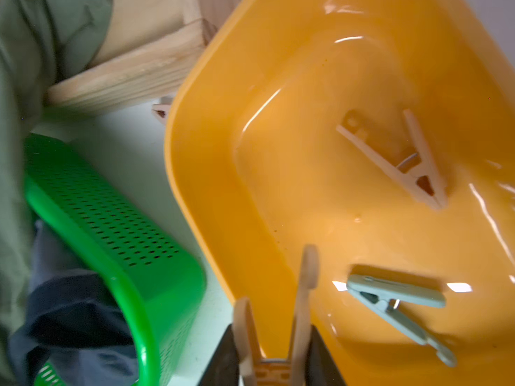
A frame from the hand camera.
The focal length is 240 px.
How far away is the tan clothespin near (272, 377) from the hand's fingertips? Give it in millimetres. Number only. 19
